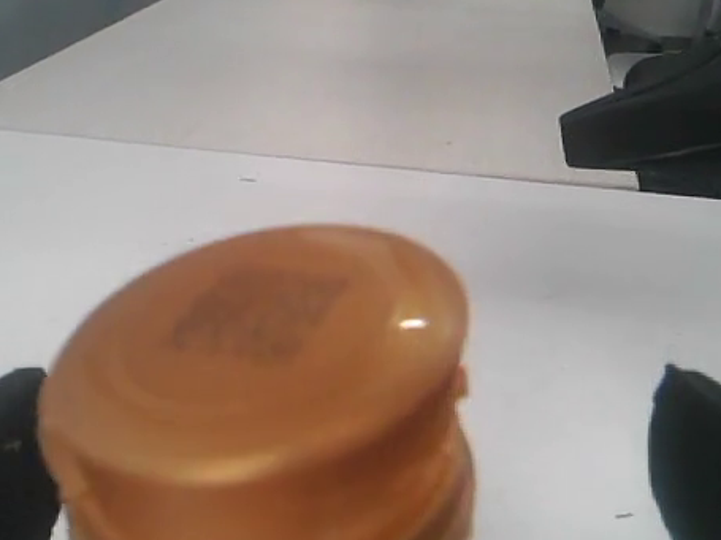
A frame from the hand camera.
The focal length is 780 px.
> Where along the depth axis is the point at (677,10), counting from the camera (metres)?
2.78 metres
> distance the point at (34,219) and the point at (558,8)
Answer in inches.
33 inches
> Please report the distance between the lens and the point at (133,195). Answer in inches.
25 inches
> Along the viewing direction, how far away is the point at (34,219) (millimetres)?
602 millimetres
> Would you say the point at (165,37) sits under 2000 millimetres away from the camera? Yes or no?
Yes
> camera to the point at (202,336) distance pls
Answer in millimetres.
72 millimetres
